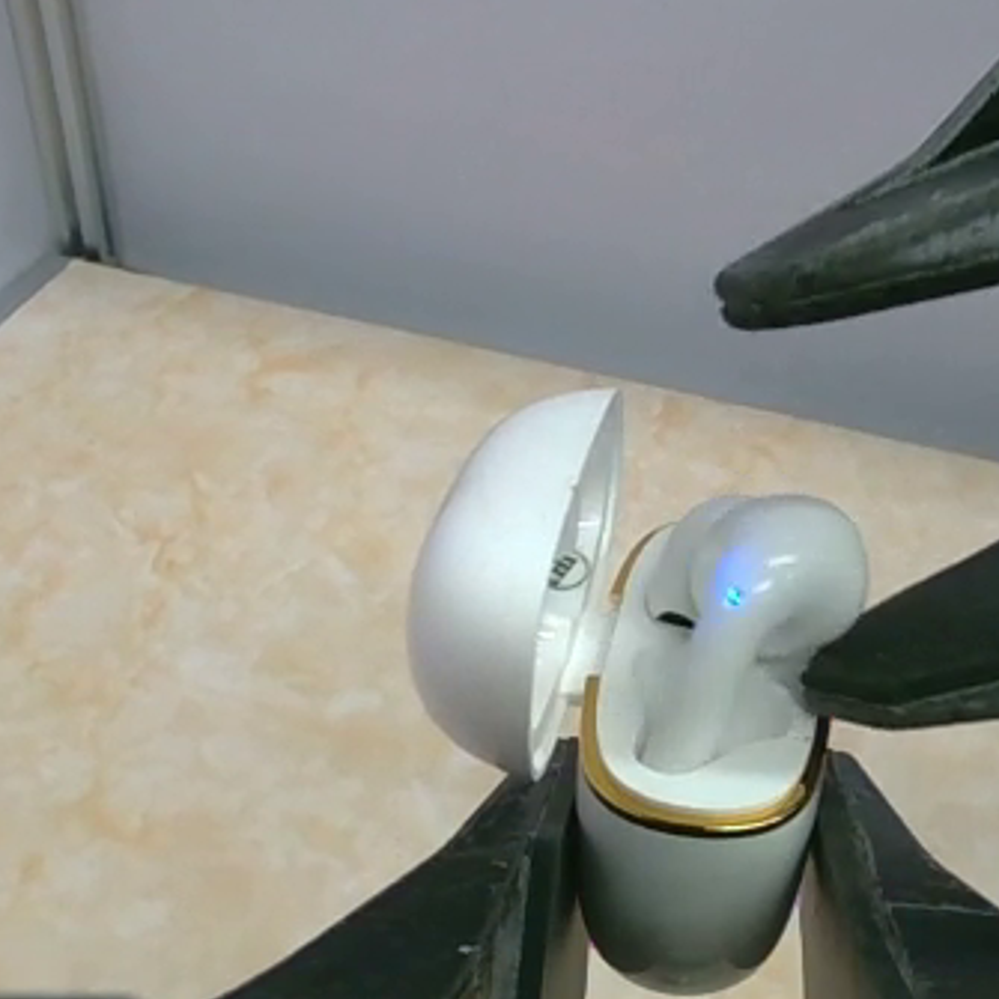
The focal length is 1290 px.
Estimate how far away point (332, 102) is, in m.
0.769
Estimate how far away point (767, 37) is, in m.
0.701
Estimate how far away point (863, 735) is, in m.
0.603
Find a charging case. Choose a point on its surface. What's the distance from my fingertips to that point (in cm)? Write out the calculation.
Where the fingertips would meet: pixel (688, 785), depth ≈ 14.9 cm
Charging case: pixel (541, 648), depth ≈ 11.7 cm
Ahead = object depth - fingertip depth = 11.7 - 14.9 = -3.2 cm
Right of the fingertips ≈ -1.3 cm
Down from the fingertips ≈ -1.6 cm
Distance = sqrt(ahead^2 + right^2 + down^2) = sqrt((-3.2)^2 + (-1.3)^2 + (-1.6)^2) = 3.8 cm
